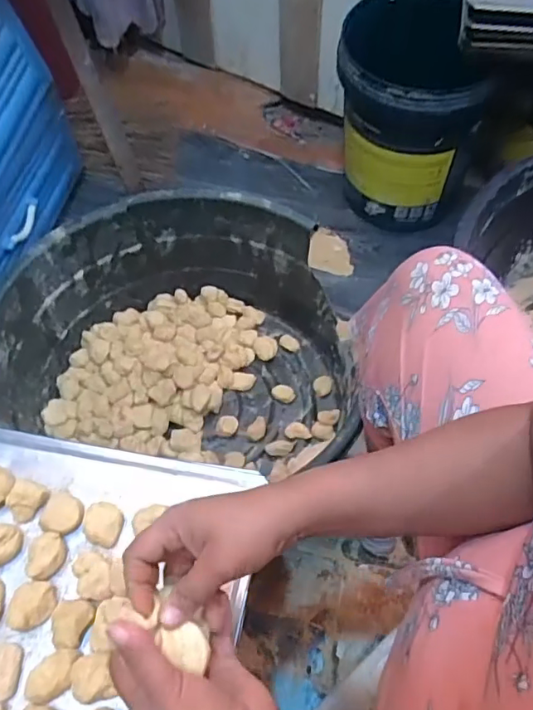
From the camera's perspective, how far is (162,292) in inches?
43.62

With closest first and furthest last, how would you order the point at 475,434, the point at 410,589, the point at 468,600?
the point at 468,600
the point at 475,434
the point at 410,589

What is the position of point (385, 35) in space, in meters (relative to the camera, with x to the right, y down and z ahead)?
(0.218, -0.552, 1.063)

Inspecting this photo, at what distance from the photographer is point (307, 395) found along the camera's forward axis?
99.5 cm

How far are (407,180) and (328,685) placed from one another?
0.922 meters

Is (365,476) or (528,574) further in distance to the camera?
(365,476)

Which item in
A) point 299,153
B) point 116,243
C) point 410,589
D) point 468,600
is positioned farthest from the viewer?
point 299,153

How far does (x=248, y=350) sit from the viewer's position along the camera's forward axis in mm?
1041

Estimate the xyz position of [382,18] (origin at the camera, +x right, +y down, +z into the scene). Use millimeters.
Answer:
(209, -568, 1046)

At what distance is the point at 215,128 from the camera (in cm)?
143.6

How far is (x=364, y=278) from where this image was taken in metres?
1.175

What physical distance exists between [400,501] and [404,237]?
92.5cm

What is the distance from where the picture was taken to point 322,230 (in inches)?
47.76

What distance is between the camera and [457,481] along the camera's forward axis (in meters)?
0.364

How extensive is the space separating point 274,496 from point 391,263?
0.914 meters

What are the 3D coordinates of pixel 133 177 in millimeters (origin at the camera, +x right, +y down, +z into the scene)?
(-282, -363, 1259)

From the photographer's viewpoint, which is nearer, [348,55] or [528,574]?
[528,574]

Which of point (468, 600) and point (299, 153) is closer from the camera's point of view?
point (468, 600)

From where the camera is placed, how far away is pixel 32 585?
0.451m

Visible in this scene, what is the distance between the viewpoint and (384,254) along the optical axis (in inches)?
46.95

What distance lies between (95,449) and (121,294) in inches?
22.54

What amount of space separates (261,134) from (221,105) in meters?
0.139

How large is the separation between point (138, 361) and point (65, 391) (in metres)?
0.140
